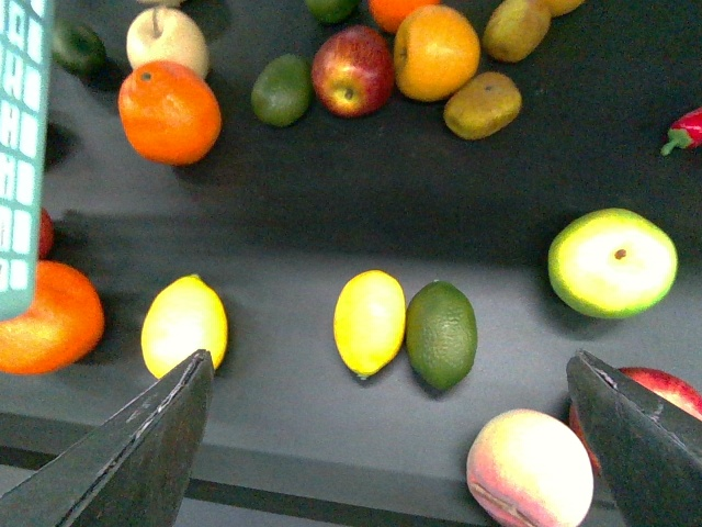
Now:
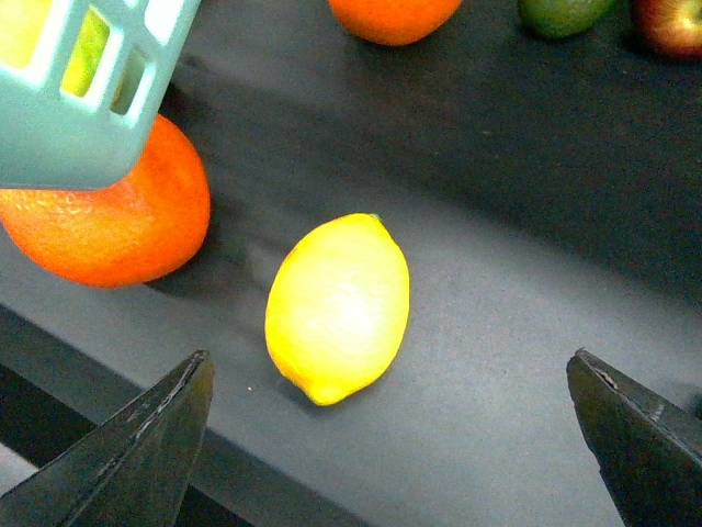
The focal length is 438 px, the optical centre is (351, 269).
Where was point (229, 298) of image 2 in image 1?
[133, 351]
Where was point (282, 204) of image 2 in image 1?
[149, 284]
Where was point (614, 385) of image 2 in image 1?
on the gripper
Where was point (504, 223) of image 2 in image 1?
[282, 249]
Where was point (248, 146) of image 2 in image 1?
[120, 255]
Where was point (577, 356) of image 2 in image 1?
on the gripper
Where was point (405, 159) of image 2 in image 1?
[216, 231]
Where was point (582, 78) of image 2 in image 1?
[312, 142]
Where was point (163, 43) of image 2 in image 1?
[26, 249]
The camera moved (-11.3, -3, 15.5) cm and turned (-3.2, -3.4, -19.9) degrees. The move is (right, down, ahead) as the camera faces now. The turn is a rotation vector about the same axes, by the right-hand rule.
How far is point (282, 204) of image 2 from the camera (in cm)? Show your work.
In image 1: (149, 284)
Lens distortion: small
Corrected for the turn = (149, 284) rotated by (3.2, 3.4, 19.9) degrees = (189, 196)
Parallax in x = 189 - 282 = -93 px
Pixels from centre = 189 - 351 = -162 px
Depth = (focal length * move right - pixels from centre * move ahead) / parallax = (438 * (-11.3) - (-162) * 15.5) / (-93) = (-4949.4 - (-2511)) / (-93) = -2438.4 / (-93) = 26.2 cm
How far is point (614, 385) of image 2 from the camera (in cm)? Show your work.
In image 1: it moves with the camera, so can't triangulate
Estimated depth ~ 8.4 cm
